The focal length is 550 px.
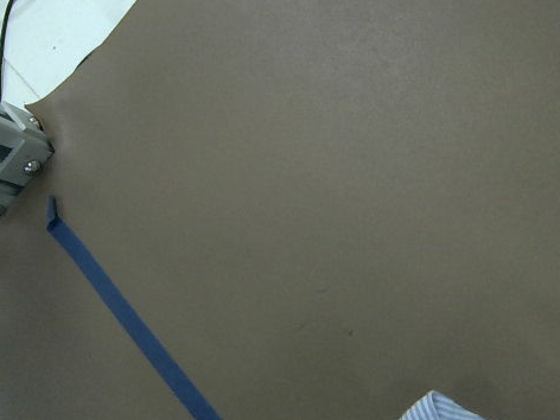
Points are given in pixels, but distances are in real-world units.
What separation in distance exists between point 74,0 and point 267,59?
0.938 ft

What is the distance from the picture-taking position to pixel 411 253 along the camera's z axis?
0.23 m

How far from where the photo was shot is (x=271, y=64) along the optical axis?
0.28 metres

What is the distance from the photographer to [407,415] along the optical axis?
215 mm

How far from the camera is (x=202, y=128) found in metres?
0.28

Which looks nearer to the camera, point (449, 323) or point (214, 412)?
point (449, 323)

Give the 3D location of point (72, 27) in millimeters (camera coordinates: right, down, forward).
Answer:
(-179, -158, 471)

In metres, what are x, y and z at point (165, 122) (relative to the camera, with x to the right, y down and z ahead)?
(-0.061, -0.046, 0.290)

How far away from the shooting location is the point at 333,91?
26.1cm

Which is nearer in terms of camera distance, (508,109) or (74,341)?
(508,109)

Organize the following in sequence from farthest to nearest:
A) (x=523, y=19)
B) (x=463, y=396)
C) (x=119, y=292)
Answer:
(x=119, y=292) → (x=523, y=19) → (x=463, y=396)

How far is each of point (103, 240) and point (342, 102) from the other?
0.467 ft

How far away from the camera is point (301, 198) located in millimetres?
252

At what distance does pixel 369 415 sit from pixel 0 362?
203 mm

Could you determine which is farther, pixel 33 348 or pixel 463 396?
pixel 33 348

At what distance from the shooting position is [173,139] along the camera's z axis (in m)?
0.29

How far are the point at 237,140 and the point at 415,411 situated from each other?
0.481 feet

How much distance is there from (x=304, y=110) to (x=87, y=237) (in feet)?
0.44

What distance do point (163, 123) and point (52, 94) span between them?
2.98 inches

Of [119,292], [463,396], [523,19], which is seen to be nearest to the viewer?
[463,396]

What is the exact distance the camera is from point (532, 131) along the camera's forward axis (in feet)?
0.74

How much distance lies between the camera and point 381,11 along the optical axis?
262 mm

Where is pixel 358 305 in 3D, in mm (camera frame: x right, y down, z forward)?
(33, 40, 232)
